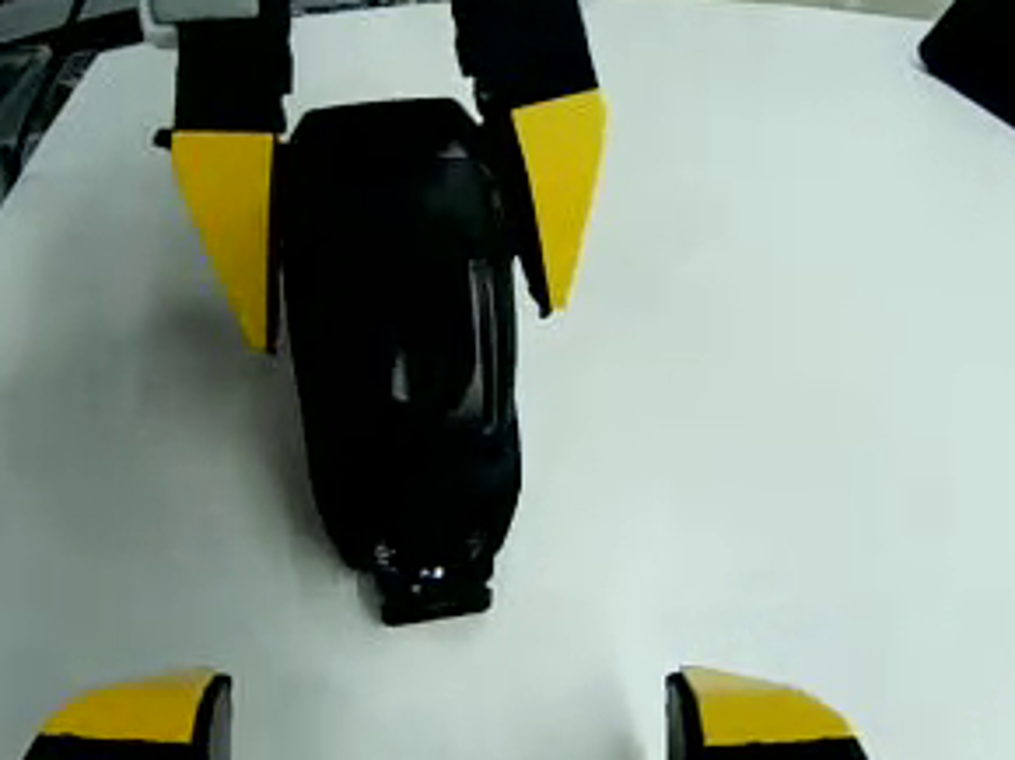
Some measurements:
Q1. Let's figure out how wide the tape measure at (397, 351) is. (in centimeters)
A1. 4.1 centimeters

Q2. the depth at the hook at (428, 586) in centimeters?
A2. 14.7 centimeters

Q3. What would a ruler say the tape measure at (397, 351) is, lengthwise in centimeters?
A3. 10.8 centimeters

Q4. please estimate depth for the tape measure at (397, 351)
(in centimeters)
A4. 13.0 centimeters

